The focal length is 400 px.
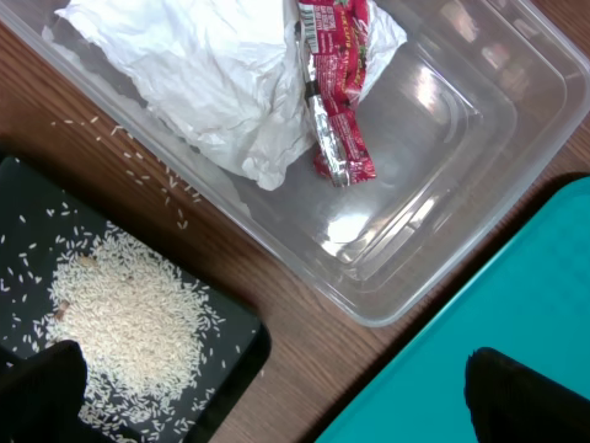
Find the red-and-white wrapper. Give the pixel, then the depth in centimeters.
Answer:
(332, 85), 26.6 centimeters

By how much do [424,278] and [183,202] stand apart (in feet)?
0.627

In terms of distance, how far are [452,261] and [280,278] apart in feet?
0.478

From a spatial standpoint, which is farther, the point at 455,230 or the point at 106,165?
the point at 106,165

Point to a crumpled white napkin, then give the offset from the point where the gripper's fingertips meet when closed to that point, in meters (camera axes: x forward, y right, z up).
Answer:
(215, 74), offset (0.180, -0.050, 0.136)

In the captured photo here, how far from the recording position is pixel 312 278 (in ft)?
0.727

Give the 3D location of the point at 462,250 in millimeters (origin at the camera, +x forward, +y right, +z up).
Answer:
(219, 90, -16)

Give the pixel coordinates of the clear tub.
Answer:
(473, 135)

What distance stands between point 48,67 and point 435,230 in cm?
33.2

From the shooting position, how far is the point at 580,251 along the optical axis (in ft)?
1.081

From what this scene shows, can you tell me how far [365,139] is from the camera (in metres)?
0.313

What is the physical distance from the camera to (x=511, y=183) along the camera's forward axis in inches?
8.66

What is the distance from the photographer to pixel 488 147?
314 millimetres

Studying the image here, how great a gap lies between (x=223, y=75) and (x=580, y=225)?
30.2 cm

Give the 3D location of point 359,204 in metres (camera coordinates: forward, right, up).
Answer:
(0.319, 0.050, 0.013)

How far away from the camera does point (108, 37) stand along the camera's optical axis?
10.64 inches

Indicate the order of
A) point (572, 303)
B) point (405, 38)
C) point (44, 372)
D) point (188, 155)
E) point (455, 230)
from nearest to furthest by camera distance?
point (44, 372) → point (455, 230) → point (405, 38) → point (188, 155) → point (572, 303)

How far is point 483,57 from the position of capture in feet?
0.922

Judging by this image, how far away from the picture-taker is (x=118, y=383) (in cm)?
32.5

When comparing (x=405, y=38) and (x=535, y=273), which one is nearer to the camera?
(x=405, y=38)
